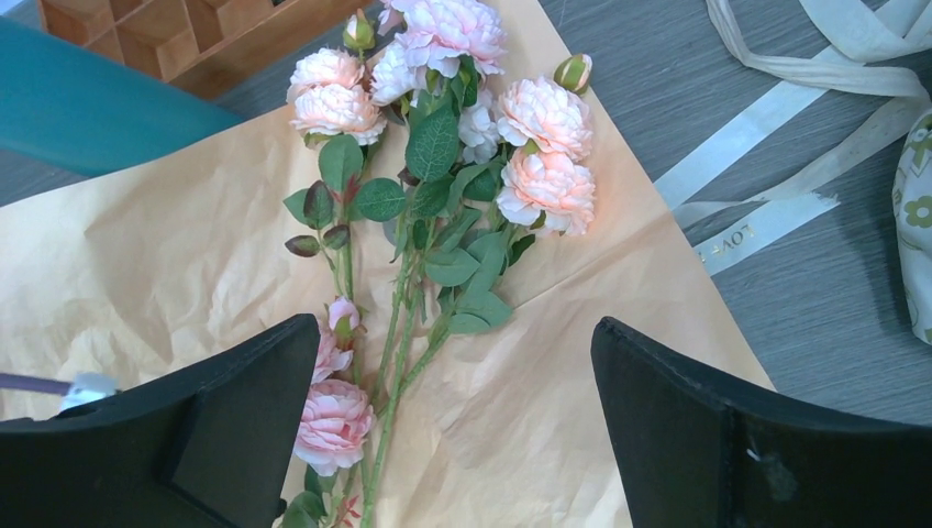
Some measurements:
Q1. Of the two sideways gaps around the paper at pixel (150, 272), is the gap to the left border the smaller one?
A1. yes

Q2. From the camera's view, which side of the gripper, right or left, is opposite the side the rose at pixel (337, 417) is on?
A2. right

